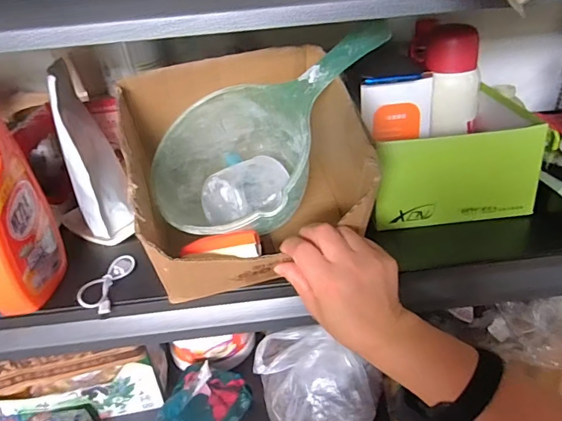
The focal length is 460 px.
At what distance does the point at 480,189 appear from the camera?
488 millimetres

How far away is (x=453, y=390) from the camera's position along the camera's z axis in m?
0.362

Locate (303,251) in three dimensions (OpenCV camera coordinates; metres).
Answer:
(0.019, 0.033, 0.366)

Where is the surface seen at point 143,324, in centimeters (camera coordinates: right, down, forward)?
(-14.0, 11.9, 47.2)

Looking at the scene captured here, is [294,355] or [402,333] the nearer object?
[402,333]

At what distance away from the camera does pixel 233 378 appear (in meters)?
0.692

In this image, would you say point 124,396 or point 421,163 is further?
point 124,396

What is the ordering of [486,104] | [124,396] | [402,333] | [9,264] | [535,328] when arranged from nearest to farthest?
[402,333]
[9,264]
[535,328]
[486,104]
[124,396]

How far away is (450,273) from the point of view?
455 mm

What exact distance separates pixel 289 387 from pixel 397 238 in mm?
272

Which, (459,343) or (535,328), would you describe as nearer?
(459,343)

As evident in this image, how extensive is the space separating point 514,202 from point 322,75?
0.861 feet

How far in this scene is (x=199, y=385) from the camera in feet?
2.171

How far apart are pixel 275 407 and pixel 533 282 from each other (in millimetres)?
383

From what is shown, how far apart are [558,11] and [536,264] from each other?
0.403 meters

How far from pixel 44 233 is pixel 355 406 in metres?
0.432

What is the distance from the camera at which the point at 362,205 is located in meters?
0.383

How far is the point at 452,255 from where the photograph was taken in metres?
0.516

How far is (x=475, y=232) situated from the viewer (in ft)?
1.686

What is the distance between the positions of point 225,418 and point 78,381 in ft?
0.718

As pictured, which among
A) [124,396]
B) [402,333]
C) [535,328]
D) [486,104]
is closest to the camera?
[402,333]

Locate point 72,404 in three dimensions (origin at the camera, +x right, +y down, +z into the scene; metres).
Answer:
(-0.301, 0.284, 0.670)

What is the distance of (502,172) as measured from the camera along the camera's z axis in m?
0.476
